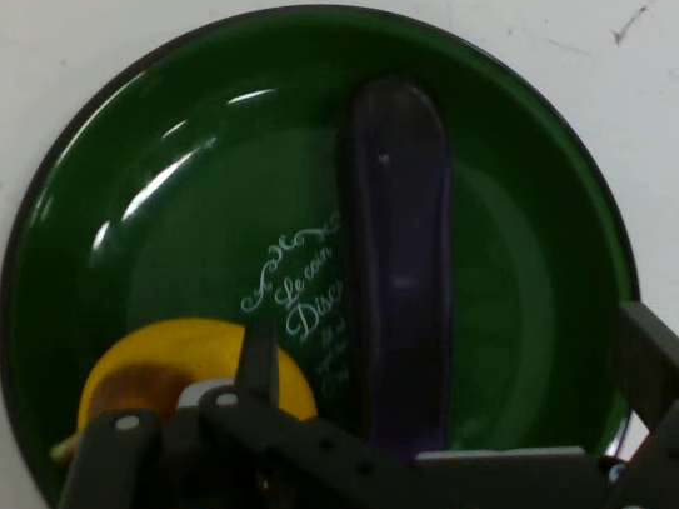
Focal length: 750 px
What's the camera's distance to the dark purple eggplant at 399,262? 263 millimeters
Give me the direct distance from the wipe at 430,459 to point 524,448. not in this picture
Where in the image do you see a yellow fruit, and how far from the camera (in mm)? 158,379, 206 millimeters
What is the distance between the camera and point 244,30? 287 millimeters
